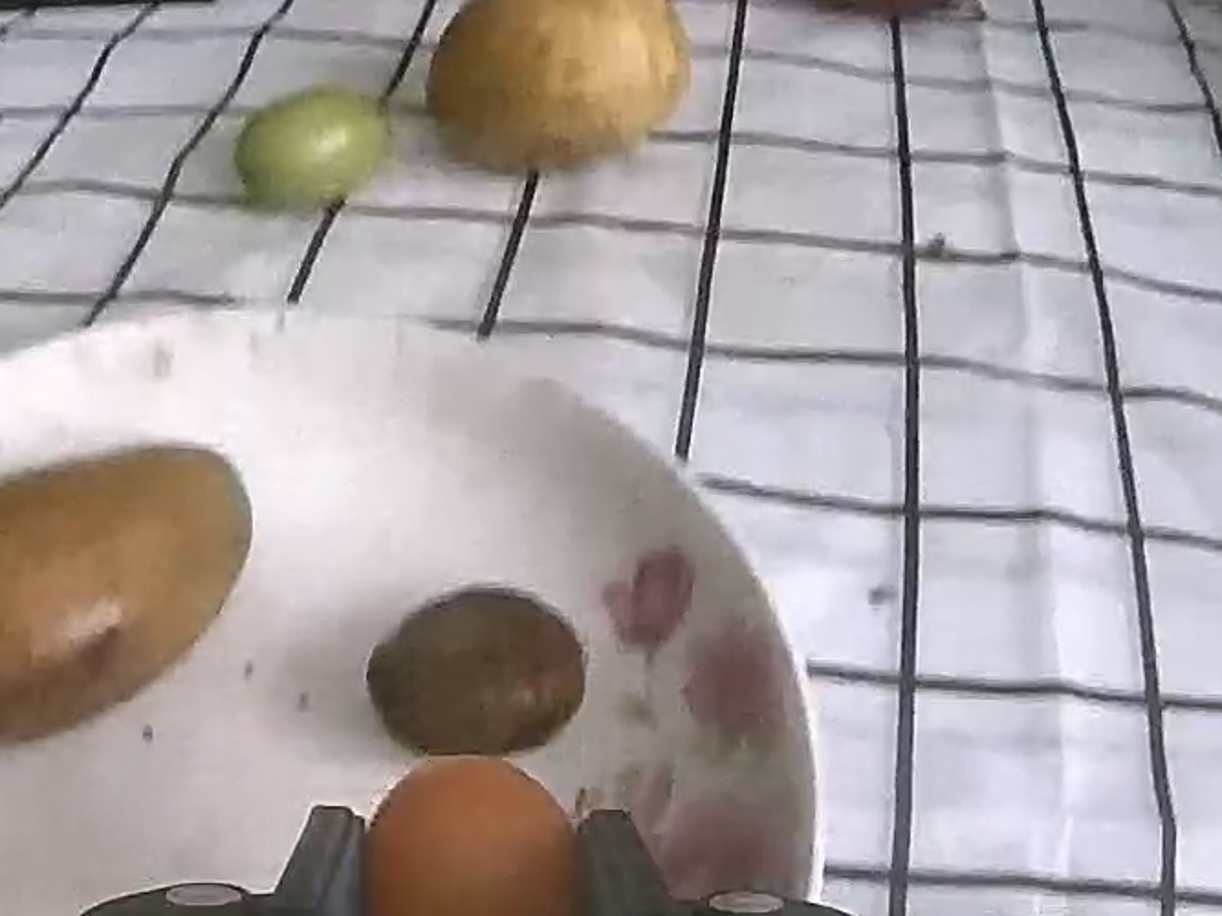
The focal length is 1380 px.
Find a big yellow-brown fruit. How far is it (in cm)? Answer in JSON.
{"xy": [563, 59], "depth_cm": 30.4}
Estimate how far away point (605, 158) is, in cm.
34.3
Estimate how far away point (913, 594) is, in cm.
24.8
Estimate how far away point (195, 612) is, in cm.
22.9
